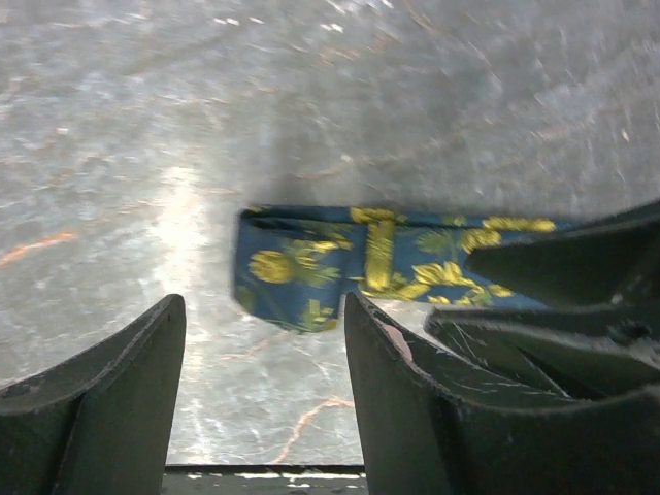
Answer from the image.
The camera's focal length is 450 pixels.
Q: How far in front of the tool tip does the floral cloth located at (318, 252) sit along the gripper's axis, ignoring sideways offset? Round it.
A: About 6 cm
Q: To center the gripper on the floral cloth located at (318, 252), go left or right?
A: Right
